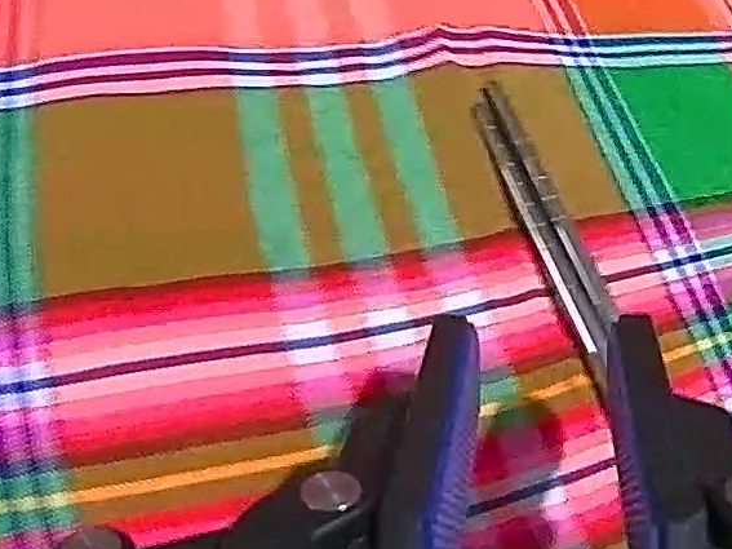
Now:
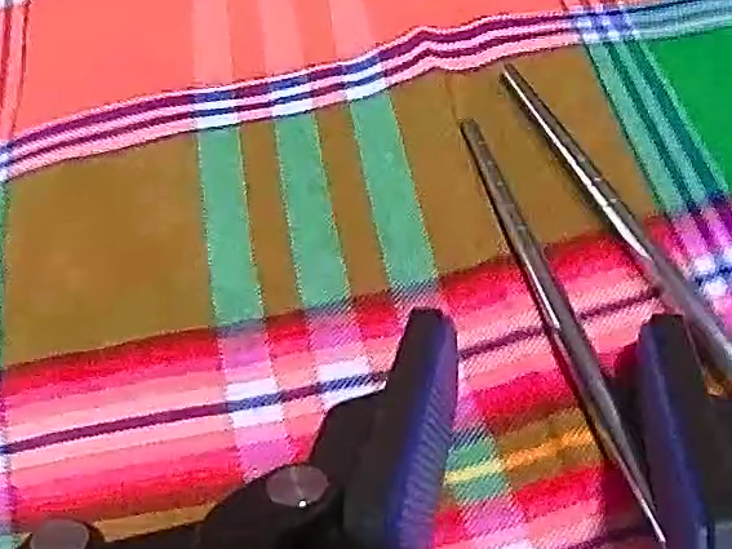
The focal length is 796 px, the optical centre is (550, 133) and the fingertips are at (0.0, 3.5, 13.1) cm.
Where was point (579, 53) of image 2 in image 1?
[558, 71]
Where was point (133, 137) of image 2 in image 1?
[167, 84]
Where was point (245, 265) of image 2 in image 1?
[290, 219]
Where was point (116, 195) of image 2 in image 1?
[152, 138]
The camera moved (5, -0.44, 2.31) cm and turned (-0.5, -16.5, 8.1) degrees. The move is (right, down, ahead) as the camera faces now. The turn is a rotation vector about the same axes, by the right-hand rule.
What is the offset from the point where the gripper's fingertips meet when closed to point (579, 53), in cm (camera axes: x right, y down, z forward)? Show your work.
In image 1: (558, 71)
Lens distortion: small
With the camera's turn undone = (558, 71) rotated by (0.5, 16.5, -8.1) degrees = (784, 44)
Parallax in x = 784 - 579 = 205 px
Pixels from centre = 784 - 550 = 234 px
Depth = (focal length · move right - pixels from centre · move ahead) / parallax = (796 · 5 - 234 · 2.31) / 205 = (3980 - 540.54) / 205 = 3439.46 / 205 = 16.8 cm
Right of the camera = (x - centre x) · depth / focal length = (579 - 550) · 16.8 / 796 = 0.6 cm
Down from the camera = (y - centre y) · depth / focal length = (53 - 133) · 16.8 / 796 = -1.7 cm
From the fingertips = (right, down, depth) - fingertips = (0.6, -1.7, 16.8) - (0.0, 3.5, 13.1) = (0.6, -5.2, 3.7) cm
Is that point where the fingertips would close? no
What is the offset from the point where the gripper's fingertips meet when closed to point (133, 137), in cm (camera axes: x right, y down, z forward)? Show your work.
In image 1: (167, 84)
Lens distortion: large, but it has little effect on this depth
With the camera's turn undone = (167, 84) rotated by (0.5, 16.5, -8.1) degrees = (417, 116)
Parallax in x = 417 - 133 = 284 px
Pixels from centre = 417 - 550 = -133 px
Depth = (focal length · move right - pixels from centre · move ahead) / parallax = (796 · 5 - (-133) · 2.31) / 284 = (3980 - (-307.23)) / 284 = 4287.23 / 284 = 15.1 cm
Right of the camera ≈ -8.8 cm
Down from the camera ≈ 0.1 cm
From the fingertips = (right, down, depth) - fingertips = (-8.8, 0.1, 15.1) - (0.0, 3.5, 13.1) = (-8.8, -3.4, 2.0) cm
Is that point where the fingertips would close? no
